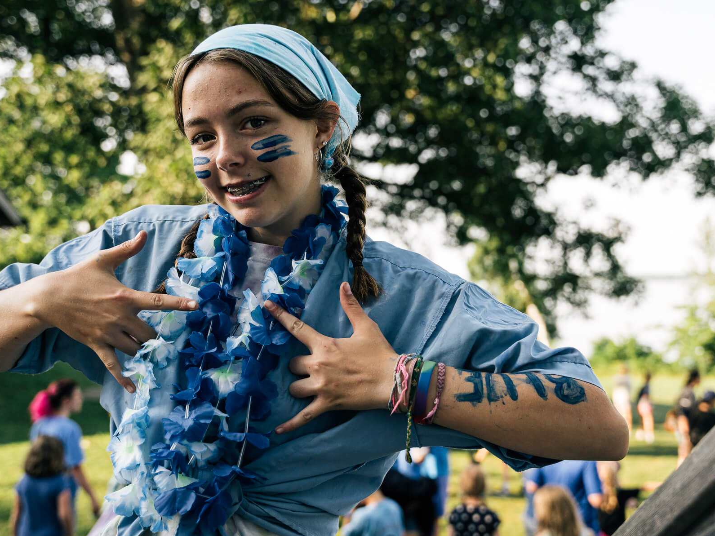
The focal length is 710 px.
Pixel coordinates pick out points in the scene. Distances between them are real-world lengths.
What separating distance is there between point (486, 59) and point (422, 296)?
908 cm

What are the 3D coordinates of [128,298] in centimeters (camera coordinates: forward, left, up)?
(141, 45, -6)

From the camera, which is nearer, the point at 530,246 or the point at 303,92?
the point at 303,92

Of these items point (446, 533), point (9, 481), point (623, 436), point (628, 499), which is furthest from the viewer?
point (9, 481)

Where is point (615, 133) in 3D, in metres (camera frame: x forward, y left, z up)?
(11.34, -4.17, 2.17)

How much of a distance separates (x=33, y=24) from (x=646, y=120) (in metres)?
10.0

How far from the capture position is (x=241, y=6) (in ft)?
29.5

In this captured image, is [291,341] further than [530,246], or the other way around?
[530,246]

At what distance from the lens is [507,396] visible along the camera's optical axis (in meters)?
1.28

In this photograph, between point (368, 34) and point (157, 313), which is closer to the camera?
point (157, 313)

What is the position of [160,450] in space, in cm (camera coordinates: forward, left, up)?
(143, 39, -37)

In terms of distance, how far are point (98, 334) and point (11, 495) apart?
1034cm

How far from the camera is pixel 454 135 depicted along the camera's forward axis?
10740 millimetres

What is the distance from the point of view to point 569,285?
12152 millimetres

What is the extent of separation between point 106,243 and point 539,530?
416 centimetres

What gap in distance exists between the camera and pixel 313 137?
163 centimetres

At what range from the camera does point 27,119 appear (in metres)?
10.6

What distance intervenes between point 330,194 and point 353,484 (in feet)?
2.25

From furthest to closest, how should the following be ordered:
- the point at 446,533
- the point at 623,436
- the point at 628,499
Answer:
the point at 446,533 > the point at 628,499 > the point at 623,436

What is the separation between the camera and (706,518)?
0.82 m

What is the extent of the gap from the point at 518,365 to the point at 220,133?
773 mm

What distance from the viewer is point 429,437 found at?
1.36 m

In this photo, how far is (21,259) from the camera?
20.6 m
